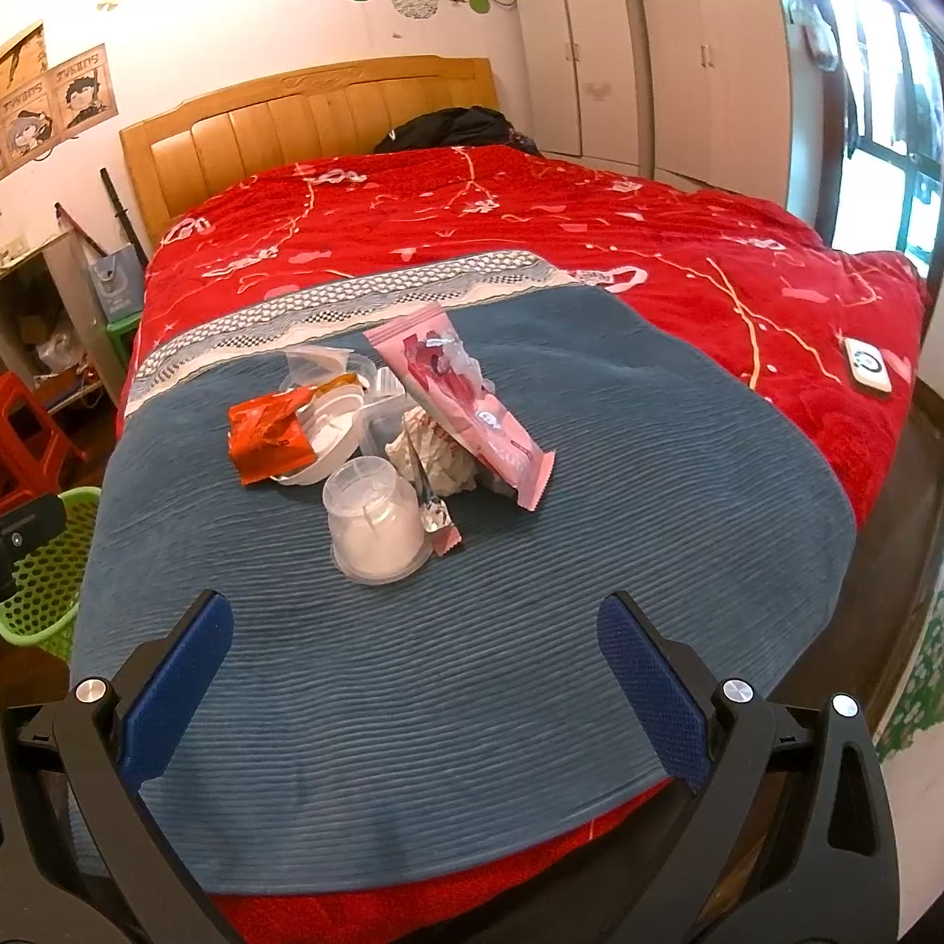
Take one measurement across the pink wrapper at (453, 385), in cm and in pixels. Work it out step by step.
Actual span ≈ 13.0 cm
Edges: (400, 318), (540, 497)
Span in the image = √((540 − 400)² + (497 − 318)²) = 227 px
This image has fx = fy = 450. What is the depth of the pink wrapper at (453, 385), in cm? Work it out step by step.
Depth = focal length × actual span ÷ span in the image = 450 × 13.0 ÷ 227 = 25.8 cm
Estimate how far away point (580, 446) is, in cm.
29.3
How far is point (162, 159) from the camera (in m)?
1.277
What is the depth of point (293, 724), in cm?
19.4
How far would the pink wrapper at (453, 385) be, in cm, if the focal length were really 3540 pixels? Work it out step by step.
Depth = focal length × actual span ÷ span in the image = 3540 × 13.0 ÷ 227 = 202.7 cm
